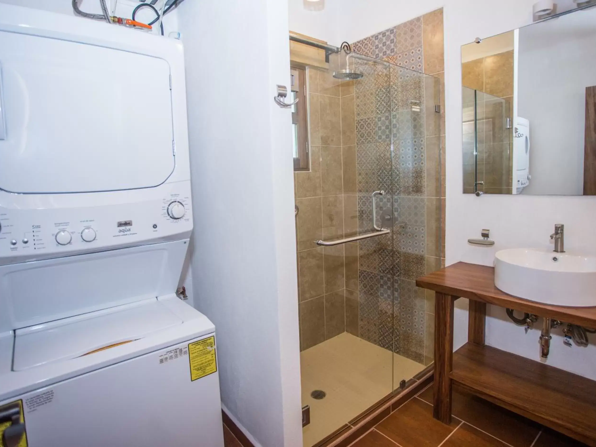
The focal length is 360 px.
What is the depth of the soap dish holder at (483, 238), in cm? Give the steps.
Edges: (467, 241), (494, 241)
Physical size ≈ 14.2 cm
Size in the image = 494 - 467 = 27 px
Depth = focal length · physical size / size in the image = 360 · 14.2 / 27 = 189.3 cm
